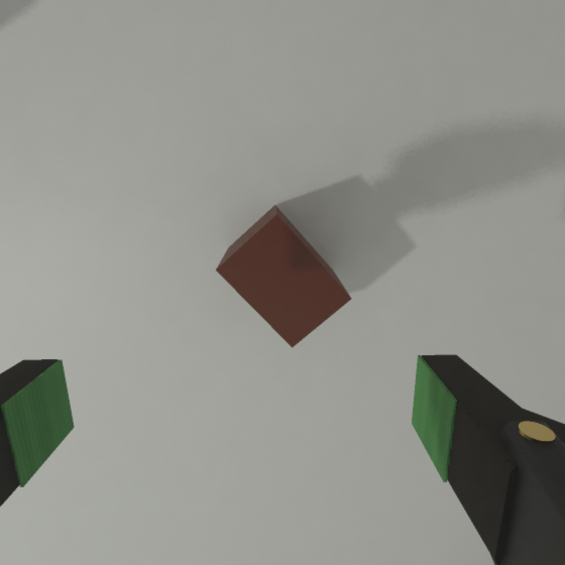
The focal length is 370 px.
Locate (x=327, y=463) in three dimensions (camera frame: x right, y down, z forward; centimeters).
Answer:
(3.0, 12.2, 24.7)

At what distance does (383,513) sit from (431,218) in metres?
0.207

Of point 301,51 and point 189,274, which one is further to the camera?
point 189,274

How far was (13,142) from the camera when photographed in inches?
7.31

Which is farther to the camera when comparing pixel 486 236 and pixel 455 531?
pixel 455 531

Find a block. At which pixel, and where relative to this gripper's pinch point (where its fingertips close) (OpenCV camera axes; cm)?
(283, 277), offset (1.0, -2.8, 6.9)

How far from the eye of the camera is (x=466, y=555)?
0.902 ft

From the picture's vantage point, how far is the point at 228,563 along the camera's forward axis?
0.270 m

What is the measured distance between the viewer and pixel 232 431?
23.8 centimetres

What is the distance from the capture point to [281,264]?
156 mm

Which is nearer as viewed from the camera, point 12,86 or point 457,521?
point 12,86

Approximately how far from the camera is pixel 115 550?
0.862 ft

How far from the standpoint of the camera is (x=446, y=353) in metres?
0.227

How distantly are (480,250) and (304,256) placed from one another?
117 mm

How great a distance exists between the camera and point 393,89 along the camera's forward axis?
184 millimetres

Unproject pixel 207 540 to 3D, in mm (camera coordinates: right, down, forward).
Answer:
(-54, 184, 263)

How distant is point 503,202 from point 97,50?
221 millimetres

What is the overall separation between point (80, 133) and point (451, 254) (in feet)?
0.682
